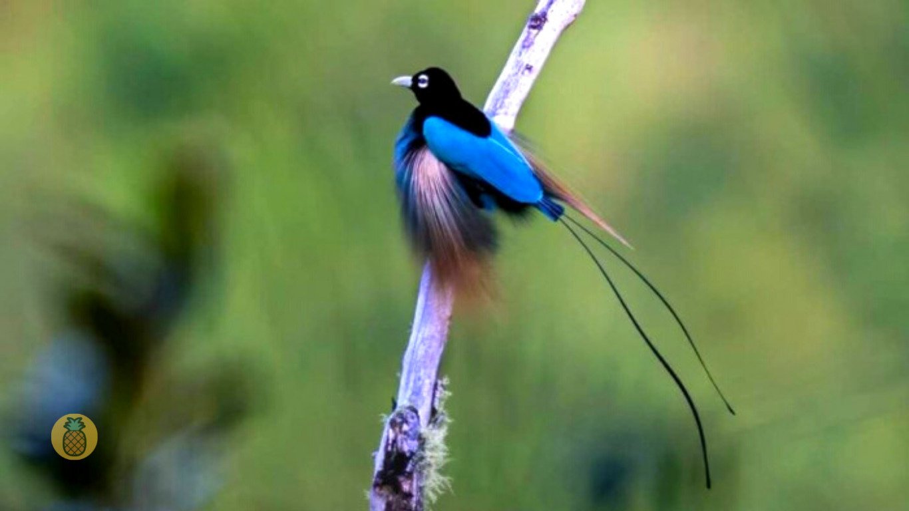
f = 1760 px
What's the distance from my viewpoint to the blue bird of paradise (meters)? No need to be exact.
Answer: 1.9 meters.
